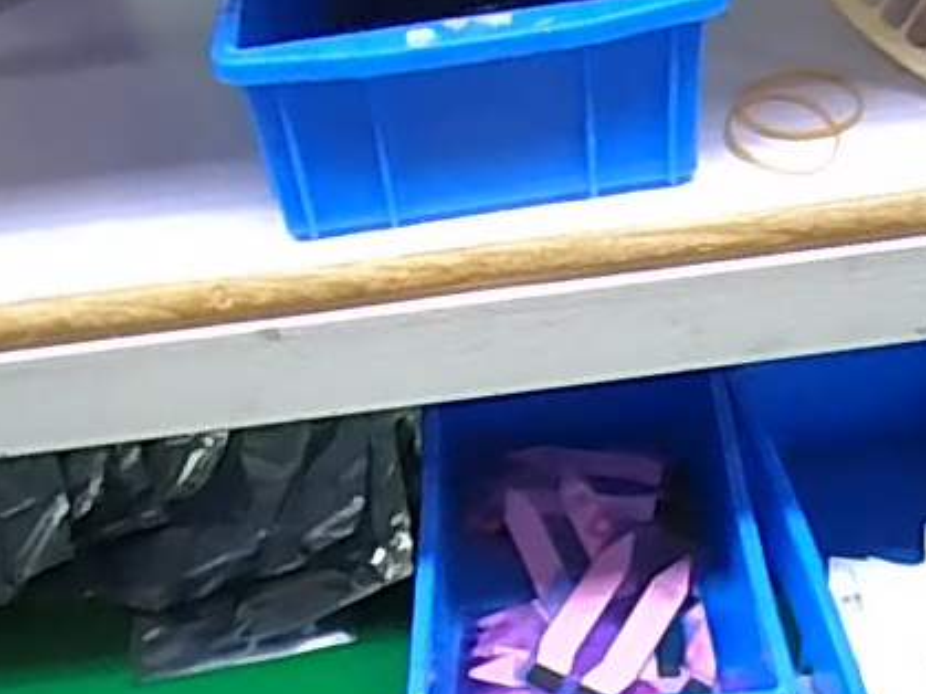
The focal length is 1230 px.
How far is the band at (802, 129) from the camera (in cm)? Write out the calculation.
Edges: (724, 120), (861, 120)
Actual span ≈ 4.2 cm
Span in the image = 861 - 724 = 137 px
Distance = focal length * actual span / span in the image = 1230 * 4.2 / 137 = 37.7 cm
